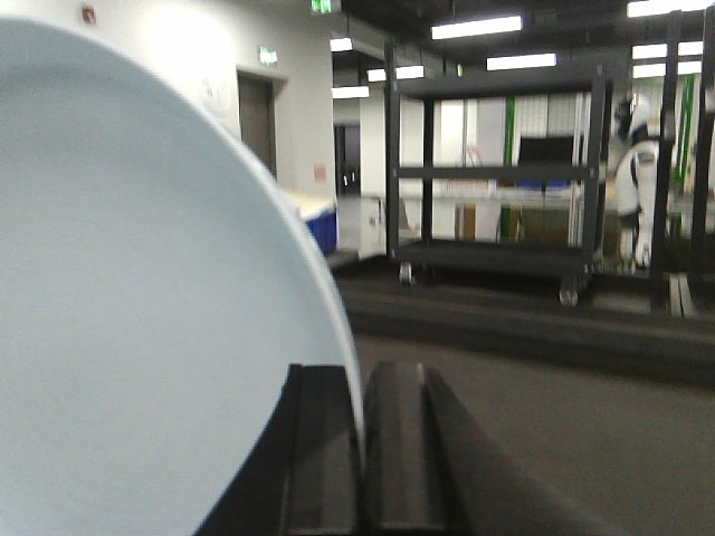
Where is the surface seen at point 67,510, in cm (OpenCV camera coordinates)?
(-7.5, 6.8, 14.5)

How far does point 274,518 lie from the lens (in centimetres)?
6.7

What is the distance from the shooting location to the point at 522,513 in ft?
0.211

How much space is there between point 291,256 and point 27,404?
0.083m

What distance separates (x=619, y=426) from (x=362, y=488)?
831 mm

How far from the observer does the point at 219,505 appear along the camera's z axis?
69 millimetres

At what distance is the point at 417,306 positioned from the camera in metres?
1.163

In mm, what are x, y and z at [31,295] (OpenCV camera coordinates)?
(-81, 12, 139)

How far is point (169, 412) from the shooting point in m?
0.138

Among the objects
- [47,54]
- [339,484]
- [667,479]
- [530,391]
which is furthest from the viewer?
[530,391]

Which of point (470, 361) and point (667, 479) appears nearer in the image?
point (667, 479)

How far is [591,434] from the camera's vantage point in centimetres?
76.8

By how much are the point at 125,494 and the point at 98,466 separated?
0.010m

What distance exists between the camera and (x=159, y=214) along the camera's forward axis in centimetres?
12.9

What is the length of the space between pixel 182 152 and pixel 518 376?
93.7 centimetres

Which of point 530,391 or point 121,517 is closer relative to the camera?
point 121,517

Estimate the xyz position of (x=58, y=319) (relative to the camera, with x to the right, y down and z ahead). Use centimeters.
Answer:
(-7.4, 1.8, 13.9)

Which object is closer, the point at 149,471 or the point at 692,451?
the point at 149,471

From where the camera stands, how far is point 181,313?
13.3 cm

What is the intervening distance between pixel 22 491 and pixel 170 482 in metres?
0.041

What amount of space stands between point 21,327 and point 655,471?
29.16 inches

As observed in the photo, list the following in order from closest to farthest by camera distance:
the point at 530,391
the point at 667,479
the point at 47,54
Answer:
the point at 47,54, the point at 667,479, the point at 530,391

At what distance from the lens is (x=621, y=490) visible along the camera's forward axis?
2.105ft
